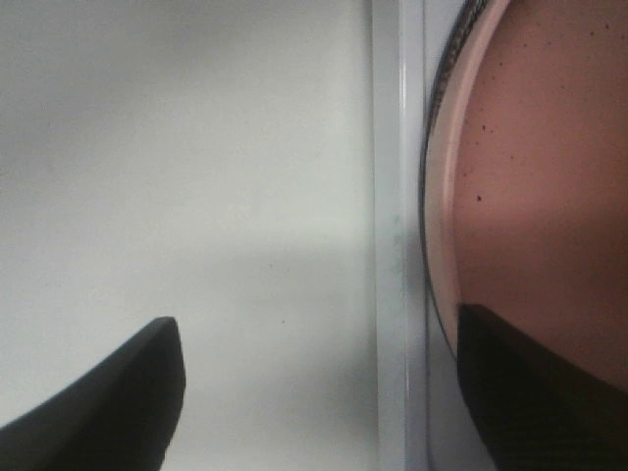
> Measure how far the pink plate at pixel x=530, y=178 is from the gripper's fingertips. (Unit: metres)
Something like 0.095m.
